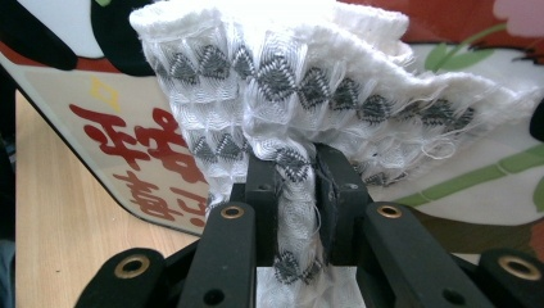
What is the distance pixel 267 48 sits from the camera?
0.072m

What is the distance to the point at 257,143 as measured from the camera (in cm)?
8.5

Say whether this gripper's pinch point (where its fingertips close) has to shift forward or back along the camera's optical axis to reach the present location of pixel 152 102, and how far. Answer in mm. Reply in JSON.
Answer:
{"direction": "forward", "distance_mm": 19}

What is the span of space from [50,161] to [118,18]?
30.8cm

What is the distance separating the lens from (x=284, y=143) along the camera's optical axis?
0.084 metres

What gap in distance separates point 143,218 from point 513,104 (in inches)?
10.42

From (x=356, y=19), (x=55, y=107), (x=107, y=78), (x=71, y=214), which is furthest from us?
(x=71, y=214)

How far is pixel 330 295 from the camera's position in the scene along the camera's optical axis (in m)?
0.094

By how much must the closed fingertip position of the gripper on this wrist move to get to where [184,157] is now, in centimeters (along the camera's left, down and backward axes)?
(5.7, -0.5, -4.3)

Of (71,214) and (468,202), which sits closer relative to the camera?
(468,202)

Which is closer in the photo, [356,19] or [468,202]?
[356,19]

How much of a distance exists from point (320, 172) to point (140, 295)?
0.055 metres

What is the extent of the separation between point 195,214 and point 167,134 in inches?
3.18

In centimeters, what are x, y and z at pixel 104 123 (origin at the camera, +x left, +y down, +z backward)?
(9.7, -1.7, -16.2)

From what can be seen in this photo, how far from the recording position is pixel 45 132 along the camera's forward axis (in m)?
0.355

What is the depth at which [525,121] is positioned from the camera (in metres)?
0.071

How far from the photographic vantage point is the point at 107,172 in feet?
0.682

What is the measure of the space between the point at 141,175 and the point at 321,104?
0.155 metres

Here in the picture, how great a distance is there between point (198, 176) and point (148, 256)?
109 millimetres

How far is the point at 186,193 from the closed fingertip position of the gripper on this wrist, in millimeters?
100

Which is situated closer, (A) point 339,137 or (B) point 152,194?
(A) point 339,137

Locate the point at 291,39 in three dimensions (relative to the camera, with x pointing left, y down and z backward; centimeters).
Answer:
(-0.5, -2.9, -7.0)

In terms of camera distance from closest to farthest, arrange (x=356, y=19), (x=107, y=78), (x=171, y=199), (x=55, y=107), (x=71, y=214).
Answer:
(x=356, y=19) < (x=107, y=78) < (x=55, y=107) < (x=171, y=199) < (x=71, y=214)

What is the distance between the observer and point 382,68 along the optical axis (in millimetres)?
70

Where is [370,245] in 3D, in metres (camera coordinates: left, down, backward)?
(-0.024, 0.023, -0.068)

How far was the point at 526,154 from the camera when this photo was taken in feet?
0.249

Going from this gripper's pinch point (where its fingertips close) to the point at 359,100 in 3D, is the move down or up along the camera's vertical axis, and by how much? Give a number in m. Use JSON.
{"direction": "up", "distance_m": 0.021}
